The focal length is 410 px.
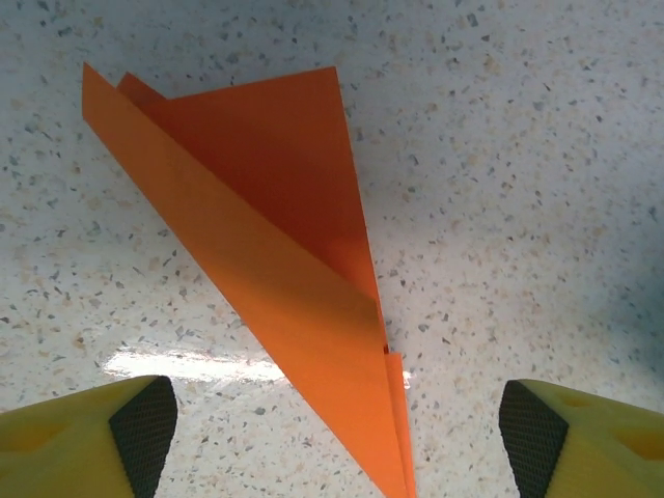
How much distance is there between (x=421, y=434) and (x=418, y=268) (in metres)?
0.073

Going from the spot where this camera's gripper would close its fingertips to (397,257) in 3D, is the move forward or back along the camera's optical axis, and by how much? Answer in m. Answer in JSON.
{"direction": "forward", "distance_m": 0.059}

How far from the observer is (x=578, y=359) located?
17.8cm

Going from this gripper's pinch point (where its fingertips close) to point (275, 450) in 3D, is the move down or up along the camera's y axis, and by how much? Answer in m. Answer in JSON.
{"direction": "down", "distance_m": 0.046}

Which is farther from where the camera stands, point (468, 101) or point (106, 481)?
point (468, 101)

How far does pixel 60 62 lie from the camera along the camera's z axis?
0.392 ft

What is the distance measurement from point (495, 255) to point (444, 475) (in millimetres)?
100

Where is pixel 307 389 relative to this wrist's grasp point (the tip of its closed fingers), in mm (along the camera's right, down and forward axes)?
(-10, 17, 53)

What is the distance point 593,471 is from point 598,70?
0.151m

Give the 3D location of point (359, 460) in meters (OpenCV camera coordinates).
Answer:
(0.011, 0.083, 0.158)

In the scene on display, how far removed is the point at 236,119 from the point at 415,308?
95 mm

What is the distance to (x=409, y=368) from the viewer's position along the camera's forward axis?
163 mm

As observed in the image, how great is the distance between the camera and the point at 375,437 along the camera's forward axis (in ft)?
0.486

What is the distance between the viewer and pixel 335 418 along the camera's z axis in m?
0.150

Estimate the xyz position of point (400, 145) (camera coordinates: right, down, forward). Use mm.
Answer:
(25, -37, 144)

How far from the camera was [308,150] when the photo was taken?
13.0 centimetres

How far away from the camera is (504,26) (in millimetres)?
142

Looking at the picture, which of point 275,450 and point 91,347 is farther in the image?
point 275,450

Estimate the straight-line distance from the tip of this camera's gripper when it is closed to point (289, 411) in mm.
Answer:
72

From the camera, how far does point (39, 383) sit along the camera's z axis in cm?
13.7

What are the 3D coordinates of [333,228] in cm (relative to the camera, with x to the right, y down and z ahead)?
(0.1, -0.7, 13.9)

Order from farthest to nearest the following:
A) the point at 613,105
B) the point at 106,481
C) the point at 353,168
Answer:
the point at 613,105, the point at 353,168, the point at 106,481

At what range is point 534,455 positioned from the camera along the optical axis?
0.078m

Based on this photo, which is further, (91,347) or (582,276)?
(582,276)

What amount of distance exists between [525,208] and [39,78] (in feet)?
0.563

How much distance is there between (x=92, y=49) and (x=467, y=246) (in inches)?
5.62

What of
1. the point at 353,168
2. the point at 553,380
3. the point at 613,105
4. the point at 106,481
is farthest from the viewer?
the point at 553,380
